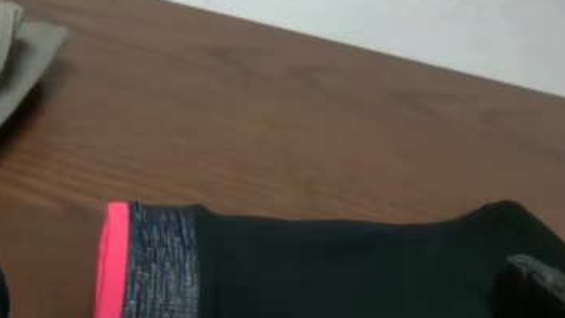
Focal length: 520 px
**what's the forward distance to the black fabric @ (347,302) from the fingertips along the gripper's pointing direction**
14.3 cm.

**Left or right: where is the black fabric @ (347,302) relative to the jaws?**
Right.

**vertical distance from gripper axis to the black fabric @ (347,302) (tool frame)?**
15.9 cm down.

